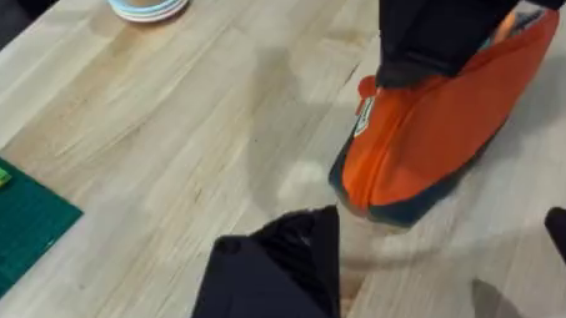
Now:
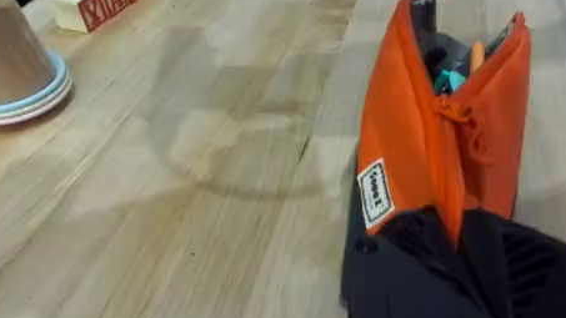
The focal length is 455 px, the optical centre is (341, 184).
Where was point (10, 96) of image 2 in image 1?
[149, 0]
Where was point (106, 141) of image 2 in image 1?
[210, 45]
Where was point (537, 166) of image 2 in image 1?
[536, 120]
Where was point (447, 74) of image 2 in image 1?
hidden
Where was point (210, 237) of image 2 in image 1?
[269, 130]
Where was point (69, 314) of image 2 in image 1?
[176, 163]
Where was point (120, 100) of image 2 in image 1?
[224, 11]
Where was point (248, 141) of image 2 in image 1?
[310, 61]
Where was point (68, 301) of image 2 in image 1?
[176, 154]
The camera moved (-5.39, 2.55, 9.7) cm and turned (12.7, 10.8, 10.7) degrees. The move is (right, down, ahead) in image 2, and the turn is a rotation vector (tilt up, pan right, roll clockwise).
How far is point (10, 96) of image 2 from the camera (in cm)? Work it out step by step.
In image 1: (149, 0)
Lens distortion: small
Without the rotation = (149, 0) rotated by (-12.7, -10.8, -10.7) degrees = (29, 144)
Disparity in y = 144 - 96 = 48 px
Pixels from centre = 144 - 184 = -40 px
Depth = (focal length * move down - pixels from centre * move ahead) / disparity = (455 * 2.55 - (-40) * 9.7) / 48 = (1160.25 - (-388)) / 48 = 1548.25 / 48 = 32.3 cm
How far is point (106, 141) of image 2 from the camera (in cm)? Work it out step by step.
In image 1: (210, 45)
Lens distortion: small
Without the rotation = (210, 45) rotated by (-12.7, -10.8, -10.7) degrees = (102, 179)
Disparity in y = 179 - 141 = 38 px
Pixels from centre = 179 - 184 = -5 px
Depth = (focal length * move down - pixels from centre * move ahead) / disparity = (455 * 2.55 - (-5) * 9.7) / 38 = (1160.25 - (-48.5)) / 38 = 1208.75 / 38 = 31.8 cm
